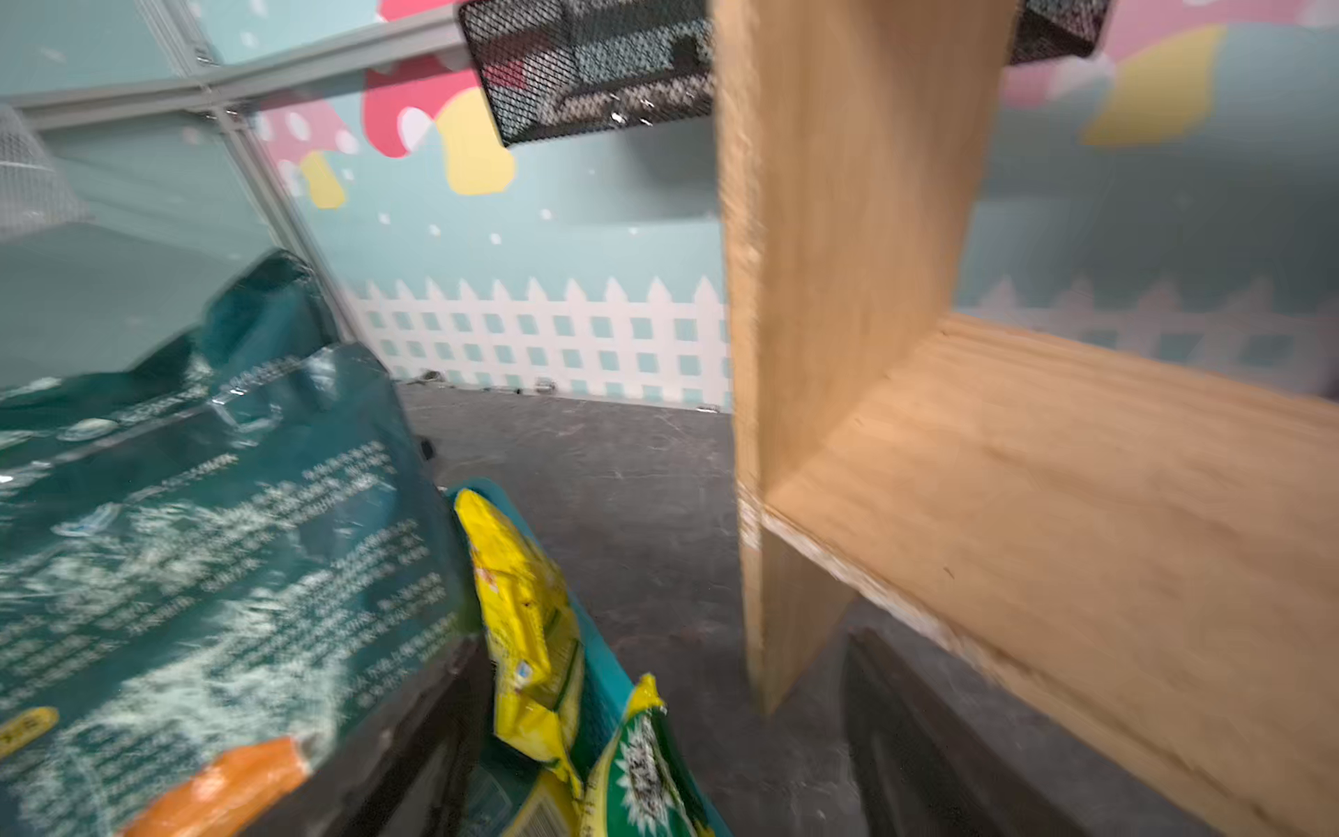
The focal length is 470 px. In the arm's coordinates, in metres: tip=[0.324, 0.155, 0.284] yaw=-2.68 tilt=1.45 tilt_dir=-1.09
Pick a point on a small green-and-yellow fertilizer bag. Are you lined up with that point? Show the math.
Small green-and-yellow fertilizer bag: pixel (636, 768)
Where the gripper would land if it went straight down: (693, 808)
Error right in the picture: about -0.029 m
Error up in the picture: about 0.032 m
Picture right, in the arm's axes = (cos(yaw), sin(yaw)) = (cos(-2.68), sin(-2.68)) = (-0.895, -0.445)
Picture up, in the arm's axes = (-sin(yaw), cos(yaw)) = (0.445, -0.895)
Move = error right * picture right + error up * picture up = -0.029 * (-0.895, -0.445) + 0.032 * (0.445, -0.895) = (0.040, -0.016) m
Target = tip + move = (0.324, 0.155) + (0.040, -0.016) = (0.364, 0.139) m
Distance to move = sqrt(0.040^2 + (-0.016)^2) = 0.043 m
Lined up (within 0.02 m)? 0.043 >= 0.02, so no
